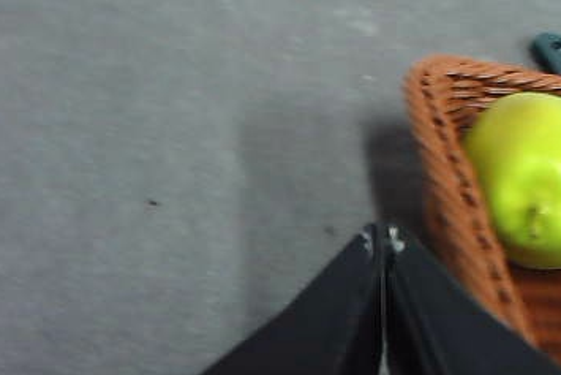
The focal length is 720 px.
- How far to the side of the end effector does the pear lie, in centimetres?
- Estimate: 6.0cm to the right.
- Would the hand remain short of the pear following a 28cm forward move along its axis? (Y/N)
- N
